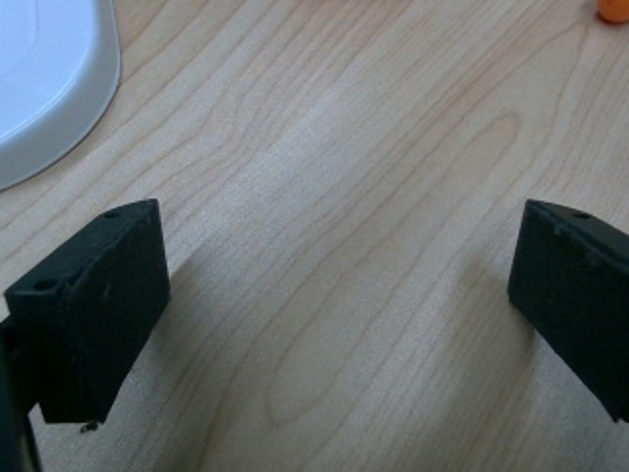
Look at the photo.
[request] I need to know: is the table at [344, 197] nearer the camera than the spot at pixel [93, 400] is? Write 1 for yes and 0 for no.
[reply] 0
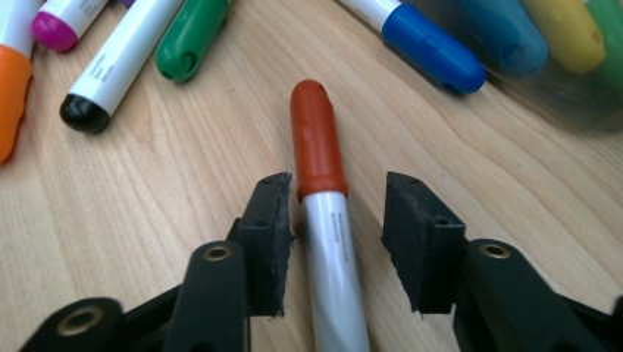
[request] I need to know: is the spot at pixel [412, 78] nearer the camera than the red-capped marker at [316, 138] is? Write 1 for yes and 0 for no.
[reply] 0
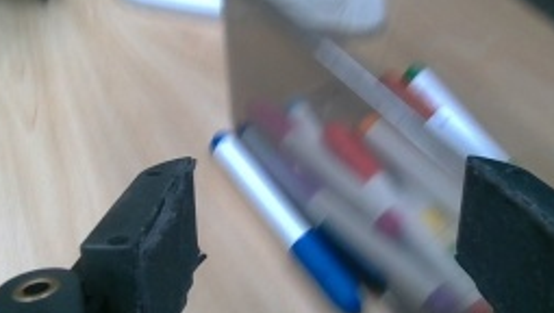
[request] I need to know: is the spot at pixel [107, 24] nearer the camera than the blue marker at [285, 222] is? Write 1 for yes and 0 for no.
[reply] 0
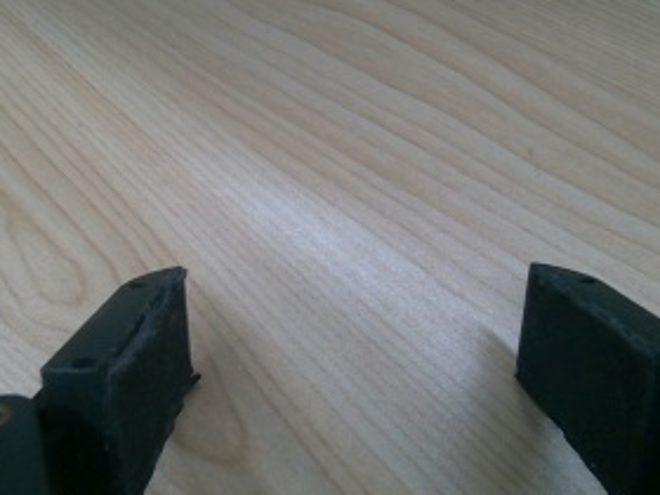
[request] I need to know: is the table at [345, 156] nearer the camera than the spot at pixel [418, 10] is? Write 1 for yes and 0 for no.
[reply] 1
